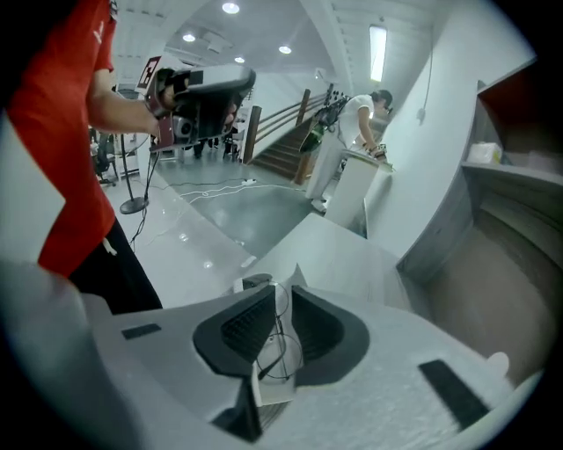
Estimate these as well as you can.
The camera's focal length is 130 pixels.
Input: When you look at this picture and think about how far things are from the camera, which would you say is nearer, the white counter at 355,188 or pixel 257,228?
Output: white counter at 355,188
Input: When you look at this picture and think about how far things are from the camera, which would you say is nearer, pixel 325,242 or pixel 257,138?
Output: pixel 325,242
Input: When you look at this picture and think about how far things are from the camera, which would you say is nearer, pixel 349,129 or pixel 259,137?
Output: pixel 349,129
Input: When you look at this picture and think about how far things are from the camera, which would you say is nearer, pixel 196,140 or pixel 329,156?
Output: pixel 196,140
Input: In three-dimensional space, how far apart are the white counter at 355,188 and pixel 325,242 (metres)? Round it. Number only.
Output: 1.0
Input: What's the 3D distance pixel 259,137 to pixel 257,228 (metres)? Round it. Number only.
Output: 2.7
